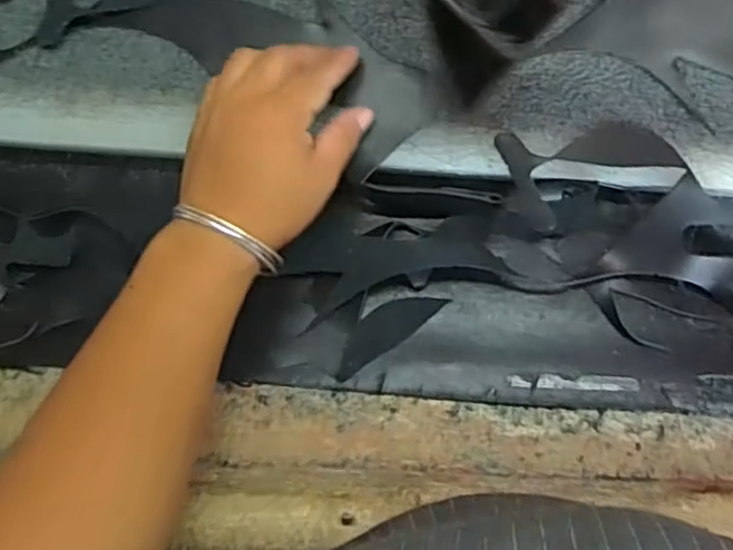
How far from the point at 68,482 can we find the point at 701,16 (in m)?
0.44

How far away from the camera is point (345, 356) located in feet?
1.47

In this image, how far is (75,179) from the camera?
1.570 feet

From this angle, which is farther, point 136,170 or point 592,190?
point 136,170

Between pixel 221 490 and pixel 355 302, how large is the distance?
13.3cm

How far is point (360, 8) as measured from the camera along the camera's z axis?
0.42 metres

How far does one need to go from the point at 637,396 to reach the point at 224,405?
26.3 cm

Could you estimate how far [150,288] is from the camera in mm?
357

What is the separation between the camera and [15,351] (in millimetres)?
459

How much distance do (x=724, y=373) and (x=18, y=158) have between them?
491mm

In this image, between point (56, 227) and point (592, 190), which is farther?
point (56, 227)

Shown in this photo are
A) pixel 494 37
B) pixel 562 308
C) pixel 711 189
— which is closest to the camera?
pixel 494 37

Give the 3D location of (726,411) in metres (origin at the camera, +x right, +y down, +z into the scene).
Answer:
(0.232, 0.087, 0.418)

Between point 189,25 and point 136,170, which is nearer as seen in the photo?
point 189,25

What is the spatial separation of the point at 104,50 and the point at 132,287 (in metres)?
0.17

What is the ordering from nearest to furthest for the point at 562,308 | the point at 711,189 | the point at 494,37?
the point at 494,37
the point at 711,189
the point at 562,308

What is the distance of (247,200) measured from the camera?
0.36 meters

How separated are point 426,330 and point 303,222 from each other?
0.397ft

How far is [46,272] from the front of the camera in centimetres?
46.9

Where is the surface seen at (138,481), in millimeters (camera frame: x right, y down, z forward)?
(-103, 94, 350)

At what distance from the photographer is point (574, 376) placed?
43.4 cm

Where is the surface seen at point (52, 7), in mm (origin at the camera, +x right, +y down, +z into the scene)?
(-194, -170, 437)

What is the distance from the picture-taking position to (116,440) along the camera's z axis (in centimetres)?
34.2
